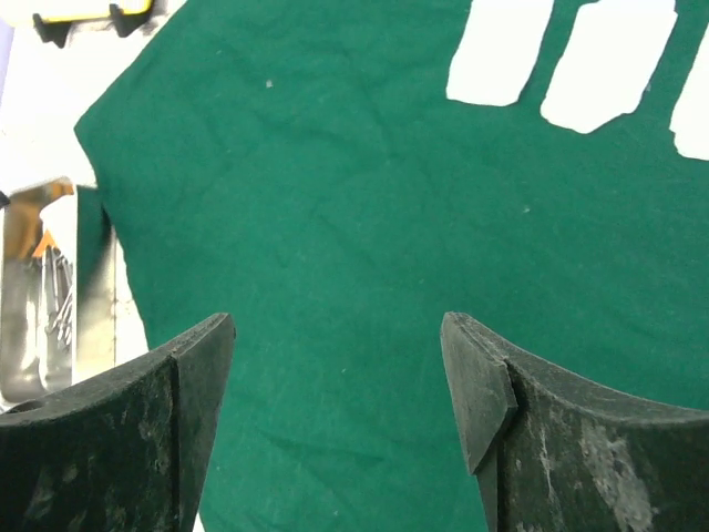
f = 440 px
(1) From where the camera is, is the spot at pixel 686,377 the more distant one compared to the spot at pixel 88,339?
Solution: No.
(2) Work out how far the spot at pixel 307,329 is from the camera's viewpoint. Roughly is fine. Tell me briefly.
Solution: 33 cm from the camera.
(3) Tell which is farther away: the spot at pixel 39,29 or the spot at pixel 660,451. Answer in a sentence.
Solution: The spot at pixel 39,29 lies farther out.
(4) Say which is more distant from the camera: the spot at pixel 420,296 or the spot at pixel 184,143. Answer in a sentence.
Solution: The more distant is the spot at pixel 184,143.
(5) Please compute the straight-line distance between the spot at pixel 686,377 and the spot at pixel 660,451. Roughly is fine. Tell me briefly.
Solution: approx 22 cm
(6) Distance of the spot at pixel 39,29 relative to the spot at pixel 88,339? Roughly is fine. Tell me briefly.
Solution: Best guess: 37 cm.
